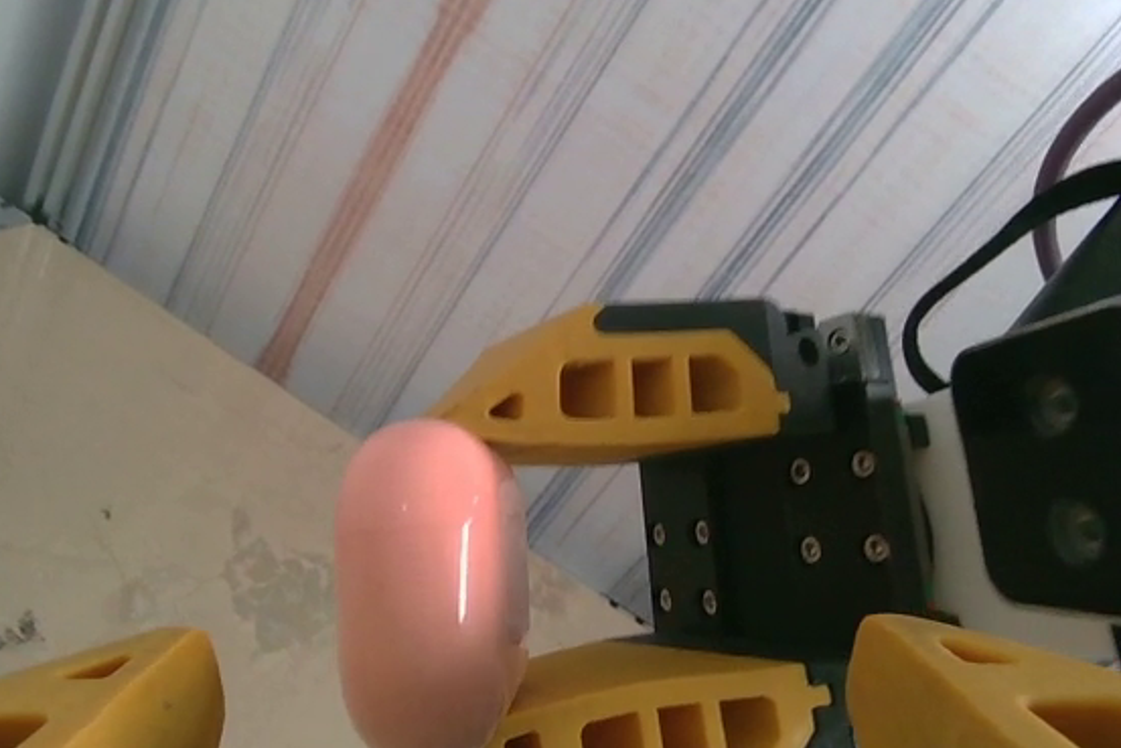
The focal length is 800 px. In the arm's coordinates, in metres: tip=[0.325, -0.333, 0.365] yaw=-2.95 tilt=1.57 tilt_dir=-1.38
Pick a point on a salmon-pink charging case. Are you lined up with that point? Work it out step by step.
Salmon-pink charging case: at (432, 552)
Going straight down, the gripper lands at: (500, 713)
Offset right in the image ≈ -0.016 m
Offset up in the image ≈ 0.006 m
Image right, in the arm's axes = (cos(yaw), sin(yaw)) = (cos(-2.95), sin(-2.95)) = (-0.982, -0.190)
Image up, in the arm's axes = (-sin(yaw), cos(yaw)) = (0.190, -0.982)
Move = offset right × image right + offset up × image up = -0.016 × (-0.982, -0.190) + 0.006 × (0.190, -0.982) = (0.017, -0.003) m
Target = tip + move = (0.325, -0.333) + (0.017, -0.003) = (0.342, -0.336) m
Distance to move = √(0.017² + (-0.003)²) = 0.017 m
Lined up (within 0.02 m)? 0.017 < 0.02, so yes
